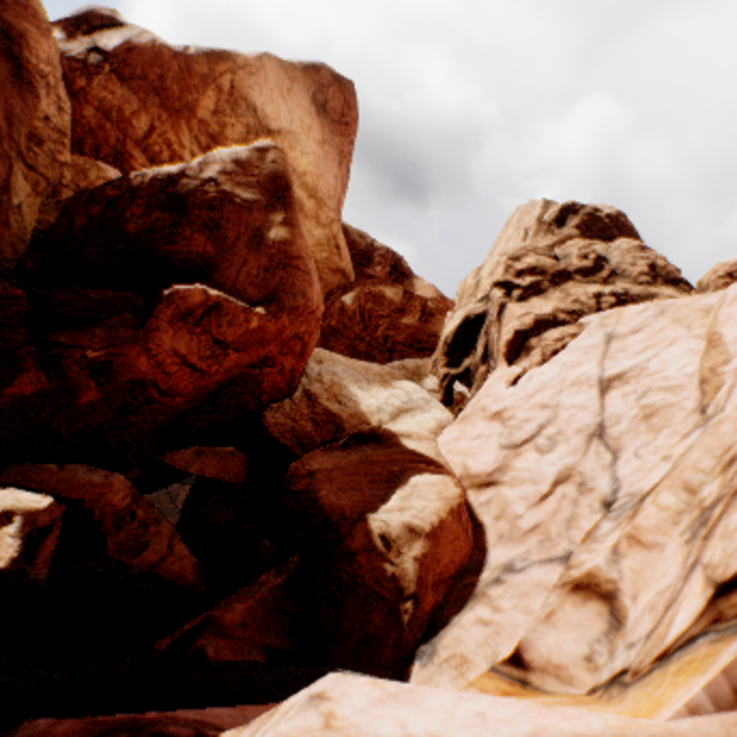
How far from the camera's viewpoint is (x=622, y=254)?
32.8 meters

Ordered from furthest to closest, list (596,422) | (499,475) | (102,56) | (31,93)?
(102,56) → (31,93) → (499,475) → (596,422)

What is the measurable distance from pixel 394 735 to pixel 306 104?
4103 cm

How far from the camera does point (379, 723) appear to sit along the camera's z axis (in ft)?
16.2

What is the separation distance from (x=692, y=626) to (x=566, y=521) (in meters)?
14.0

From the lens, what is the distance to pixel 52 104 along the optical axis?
1113 inches

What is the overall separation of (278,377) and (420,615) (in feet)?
39.3

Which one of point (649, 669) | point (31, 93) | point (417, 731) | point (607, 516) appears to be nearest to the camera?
point (417, 731)

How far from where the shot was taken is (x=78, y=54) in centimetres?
3710

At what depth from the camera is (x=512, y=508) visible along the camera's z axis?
69.0 feet

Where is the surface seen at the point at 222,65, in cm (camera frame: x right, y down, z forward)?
(-772, -1586, 3679)

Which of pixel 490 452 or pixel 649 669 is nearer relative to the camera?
pixel 649 669

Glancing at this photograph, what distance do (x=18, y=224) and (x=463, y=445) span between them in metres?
18.8

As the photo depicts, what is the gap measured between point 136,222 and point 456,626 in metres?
17.8

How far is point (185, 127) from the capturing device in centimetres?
3779

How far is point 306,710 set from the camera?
530 cm

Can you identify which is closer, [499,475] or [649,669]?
[649,669]

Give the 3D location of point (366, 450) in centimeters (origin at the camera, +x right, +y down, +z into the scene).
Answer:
(-10, 313, 2592)

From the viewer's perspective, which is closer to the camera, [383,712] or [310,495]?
[383,712]

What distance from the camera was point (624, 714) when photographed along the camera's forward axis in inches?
195

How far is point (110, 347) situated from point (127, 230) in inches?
245

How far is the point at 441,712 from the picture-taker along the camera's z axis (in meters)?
4.92

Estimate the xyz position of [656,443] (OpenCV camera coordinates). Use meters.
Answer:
(7.48, 1.99, 17.98)
